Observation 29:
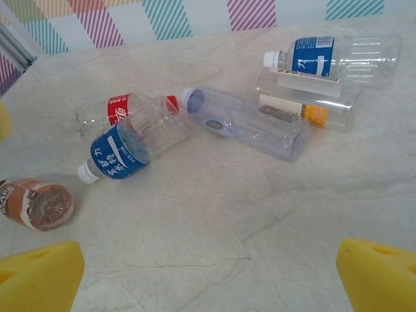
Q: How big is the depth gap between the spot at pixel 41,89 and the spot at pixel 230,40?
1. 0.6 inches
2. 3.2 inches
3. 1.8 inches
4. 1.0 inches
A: 2.
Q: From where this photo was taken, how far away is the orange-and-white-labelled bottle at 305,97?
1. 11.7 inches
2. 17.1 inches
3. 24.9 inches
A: 1.
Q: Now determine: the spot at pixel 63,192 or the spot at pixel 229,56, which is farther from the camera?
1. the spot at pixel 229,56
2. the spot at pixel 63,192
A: 1.
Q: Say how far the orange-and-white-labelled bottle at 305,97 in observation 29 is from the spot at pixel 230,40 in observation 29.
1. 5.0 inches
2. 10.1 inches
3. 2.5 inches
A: 2.
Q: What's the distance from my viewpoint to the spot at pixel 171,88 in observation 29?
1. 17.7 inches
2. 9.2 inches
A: 1.
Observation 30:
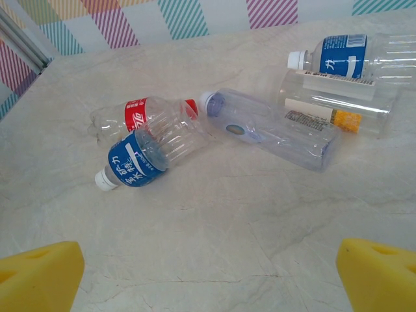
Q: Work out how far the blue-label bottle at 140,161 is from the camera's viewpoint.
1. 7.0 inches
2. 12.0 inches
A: 2.
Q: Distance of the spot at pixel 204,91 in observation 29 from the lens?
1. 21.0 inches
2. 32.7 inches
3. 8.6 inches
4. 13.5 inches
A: 4.
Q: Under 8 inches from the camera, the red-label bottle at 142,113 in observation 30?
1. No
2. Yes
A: 1.
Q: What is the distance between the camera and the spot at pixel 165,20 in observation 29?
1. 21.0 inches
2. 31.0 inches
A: 1.
